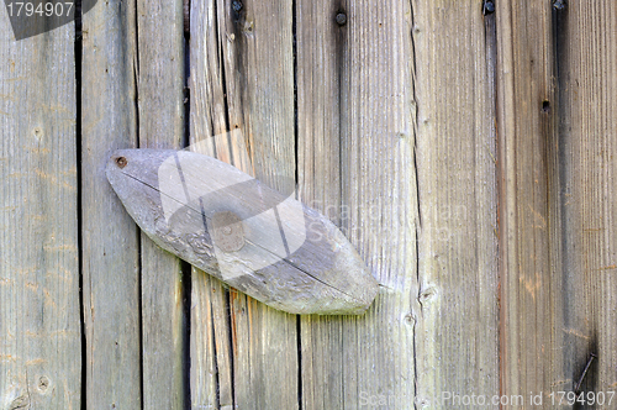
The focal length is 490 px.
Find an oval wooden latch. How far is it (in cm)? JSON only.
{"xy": [242, 231], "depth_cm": 36.1}
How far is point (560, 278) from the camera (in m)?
0.389
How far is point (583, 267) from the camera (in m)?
0.389
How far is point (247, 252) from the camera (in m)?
0.362
